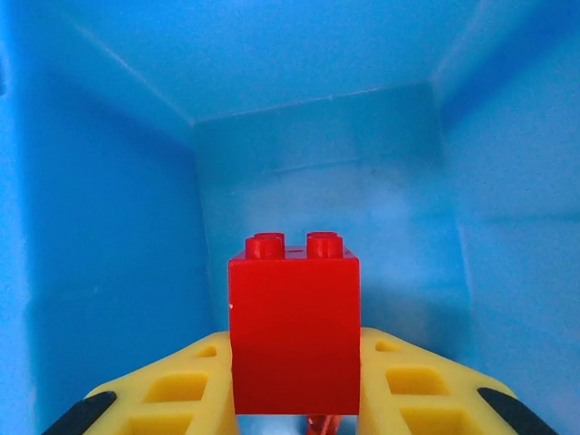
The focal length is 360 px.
Any idea how far the surface at (64, 285) is from the surface at (163, 362) in inches?
The Euclidean distance from the surface at (64, 285) to the surface at (163, 362) measures 1.3 inches.
Any idea how far the surface at (48, 265) is from the surface at (521, 221) in inches?
The Euclidean distance from the surface at (48, 265) to the surface at (521, 221) measures 5.7 inches.
Any idea how far the surface at (202, 42) is from the surface at (355, 229) in inches?
The Euclidean distance from the surface at (202, 42) to the surface at (355, 229) measures 4.2 inches.
Determine whether the surface at (355, 229) is located at a distance greater than 5 inches from the camera. Reply YES or NO.
YES
depth of the surface at (64, 285)
Give it in inches.
The z-distance from the camera to the surface at (64, 285) is 3.4 inches.
